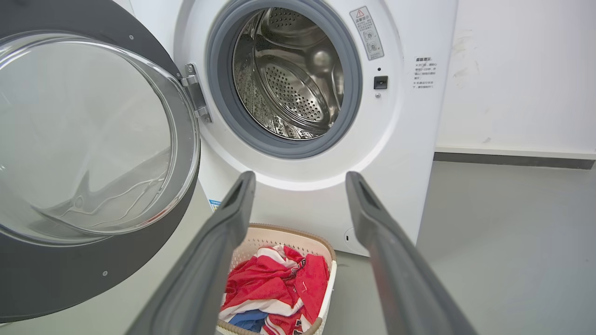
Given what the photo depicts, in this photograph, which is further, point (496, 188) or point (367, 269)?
point (496, 188)

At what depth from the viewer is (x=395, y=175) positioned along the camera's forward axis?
462 mm

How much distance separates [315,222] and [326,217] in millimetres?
40

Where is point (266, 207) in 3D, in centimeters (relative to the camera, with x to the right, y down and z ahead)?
(-8.6, 12.2, 65.6)

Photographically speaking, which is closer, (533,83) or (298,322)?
(298,322)

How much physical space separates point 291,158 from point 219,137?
0.674 ft

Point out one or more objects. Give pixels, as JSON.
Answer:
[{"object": "door", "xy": [56, 274]}]

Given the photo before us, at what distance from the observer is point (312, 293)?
0.490 meters

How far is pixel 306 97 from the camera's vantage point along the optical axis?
85.7 centimetres

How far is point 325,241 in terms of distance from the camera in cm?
53.1

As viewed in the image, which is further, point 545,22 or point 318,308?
point 545,22

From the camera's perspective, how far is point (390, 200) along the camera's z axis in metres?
0.496

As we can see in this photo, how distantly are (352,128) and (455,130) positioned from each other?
70.6cm

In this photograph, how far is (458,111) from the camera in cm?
88.5

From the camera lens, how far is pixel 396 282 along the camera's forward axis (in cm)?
6.3

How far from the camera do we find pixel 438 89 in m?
0.356

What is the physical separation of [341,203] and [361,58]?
315 mm

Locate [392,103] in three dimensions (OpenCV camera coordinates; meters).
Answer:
(0.171, -0.110, 0.408)
